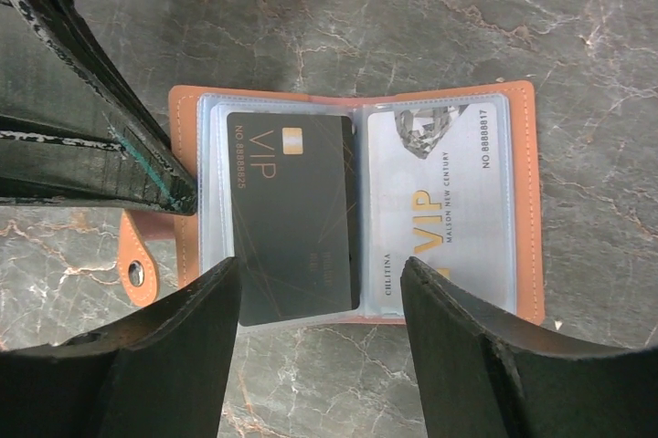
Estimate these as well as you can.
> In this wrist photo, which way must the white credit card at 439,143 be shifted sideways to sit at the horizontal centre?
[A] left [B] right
[A]
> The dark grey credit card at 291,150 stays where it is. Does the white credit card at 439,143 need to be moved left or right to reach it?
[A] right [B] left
[B]
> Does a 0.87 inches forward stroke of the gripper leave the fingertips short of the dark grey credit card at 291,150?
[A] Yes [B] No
[A]
